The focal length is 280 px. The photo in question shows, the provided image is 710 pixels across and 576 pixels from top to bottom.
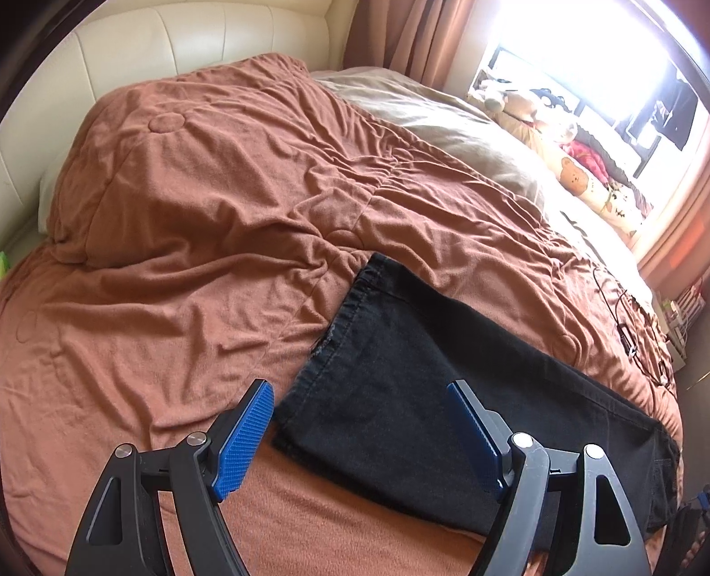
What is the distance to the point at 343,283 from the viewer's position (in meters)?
0.333

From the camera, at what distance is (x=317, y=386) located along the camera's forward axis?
23.7 centimetres

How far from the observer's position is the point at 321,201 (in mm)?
378

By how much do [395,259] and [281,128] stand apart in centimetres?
30.2

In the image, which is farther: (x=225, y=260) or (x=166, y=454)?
(x=225, y=260)

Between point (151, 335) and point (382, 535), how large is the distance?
0.292m

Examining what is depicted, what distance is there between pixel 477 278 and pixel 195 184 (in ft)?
1.300

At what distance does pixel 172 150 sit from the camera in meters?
0.250

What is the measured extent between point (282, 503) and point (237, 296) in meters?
0.216

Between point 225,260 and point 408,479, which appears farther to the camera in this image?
point 225,260

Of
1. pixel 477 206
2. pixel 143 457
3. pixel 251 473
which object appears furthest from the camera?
pixel 477 206

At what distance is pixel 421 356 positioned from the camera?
0.284 meters

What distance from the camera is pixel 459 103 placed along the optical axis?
0.860 m

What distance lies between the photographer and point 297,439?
19.9 centimetres

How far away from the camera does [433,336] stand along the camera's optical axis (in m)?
0.303

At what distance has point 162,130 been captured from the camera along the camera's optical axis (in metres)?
0.245

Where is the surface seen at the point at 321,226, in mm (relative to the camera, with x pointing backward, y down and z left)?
(-366, -83, 46)

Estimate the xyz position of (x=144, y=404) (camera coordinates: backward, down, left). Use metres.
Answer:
(-0.176, 0.099, 0.188)

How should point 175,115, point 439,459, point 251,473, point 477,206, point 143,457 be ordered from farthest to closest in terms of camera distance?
point 477,206 > point 175,115 > point 439,459 > point 251,473 > point 143,457

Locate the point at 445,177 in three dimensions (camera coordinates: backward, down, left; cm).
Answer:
(-57.4, -25.5, -20.6)

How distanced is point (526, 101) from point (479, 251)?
1173 mm

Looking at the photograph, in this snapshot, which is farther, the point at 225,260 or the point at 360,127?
the point at 360,127

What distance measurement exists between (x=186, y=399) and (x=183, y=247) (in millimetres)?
167
